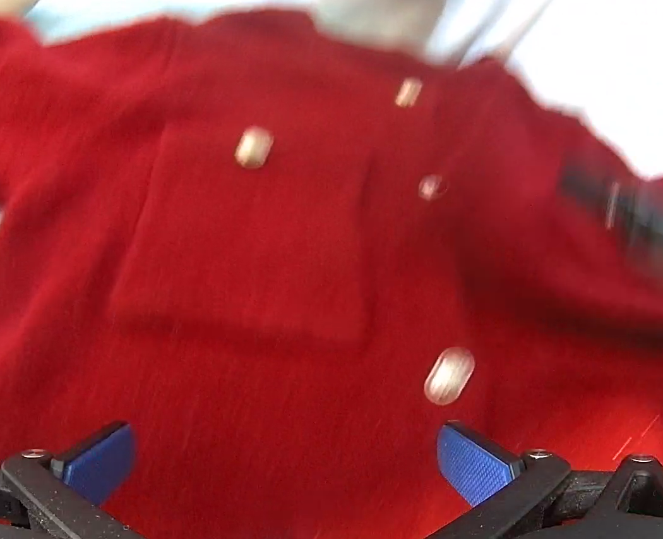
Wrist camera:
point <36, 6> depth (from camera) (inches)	13
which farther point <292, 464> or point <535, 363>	point <535, 363>
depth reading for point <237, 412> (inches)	7
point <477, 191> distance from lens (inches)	11
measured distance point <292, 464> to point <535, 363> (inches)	5
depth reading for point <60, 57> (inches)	11
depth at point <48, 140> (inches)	9
